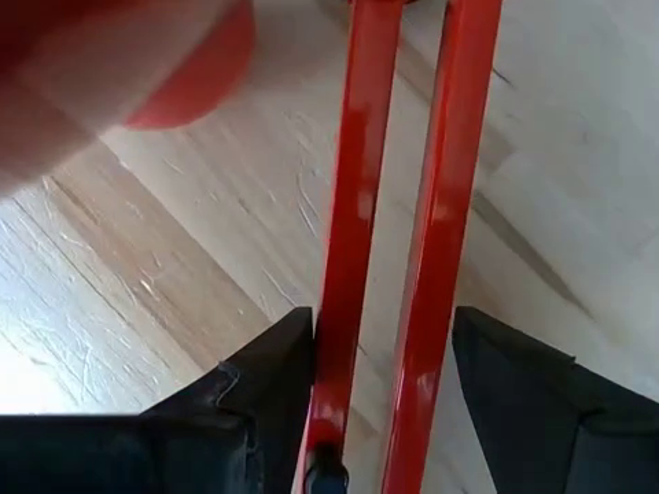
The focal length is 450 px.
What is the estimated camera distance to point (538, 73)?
0.366 feet

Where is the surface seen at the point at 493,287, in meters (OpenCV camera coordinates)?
(0.045, 0.011, 0.121)

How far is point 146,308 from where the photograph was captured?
14.2 cm

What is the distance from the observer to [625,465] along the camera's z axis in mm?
48

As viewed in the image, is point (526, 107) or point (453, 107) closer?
point (453, 107)

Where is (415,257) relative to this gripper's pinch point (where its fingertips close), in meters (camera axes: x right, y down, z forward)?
(0.004, -0.018, -0.012)

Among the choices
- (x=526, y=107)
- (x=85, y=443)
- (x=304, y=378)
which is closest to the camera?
(x=85, y=443)

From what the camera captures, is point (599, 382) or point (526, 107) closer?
point (599, 382)

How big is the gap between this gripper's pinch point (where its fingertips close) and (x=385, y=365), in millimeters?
24

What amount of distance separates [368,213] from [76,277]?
105 mm

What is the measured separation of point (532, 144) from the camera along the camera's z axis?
114 mm

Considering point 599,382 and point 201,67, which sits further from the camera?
point 201,67

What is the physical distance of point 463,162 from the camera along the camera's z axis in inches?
3.56

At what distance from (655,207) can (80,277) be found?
0.169 meters

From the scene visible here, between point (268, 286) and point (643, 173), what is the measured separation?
4.17 inches

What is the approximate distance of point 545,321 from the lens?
11.9 centimetres

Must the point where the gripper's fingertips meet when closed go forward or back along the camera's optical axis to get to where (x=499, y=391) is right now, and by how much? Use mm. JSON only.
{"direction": "back", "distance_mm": 29}

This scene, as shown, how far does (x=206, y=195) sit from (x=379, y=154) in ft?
0.207

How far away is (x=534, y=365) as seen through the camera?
7.2cm

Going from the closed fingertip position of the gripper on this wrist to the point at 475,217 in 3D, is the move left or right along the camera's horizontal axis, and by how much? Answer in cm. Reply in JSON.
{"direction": "right", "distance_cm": 2.4}

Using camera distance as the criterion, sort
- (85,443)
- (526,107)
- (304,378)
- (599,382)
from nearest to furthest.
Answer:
(85,443) < (599,382) < (304,378) < (526,107)

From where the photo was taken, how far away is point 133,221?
13.9 cm

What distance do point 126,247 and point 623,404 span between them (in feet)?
0.439

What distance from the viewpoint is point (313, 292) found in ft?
0.430

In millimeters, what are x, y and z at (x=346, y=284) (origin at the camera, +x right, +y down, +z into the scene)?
(4, 8, 96)

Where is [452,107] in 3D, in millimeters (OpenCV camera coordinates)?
(25, -28, 89)
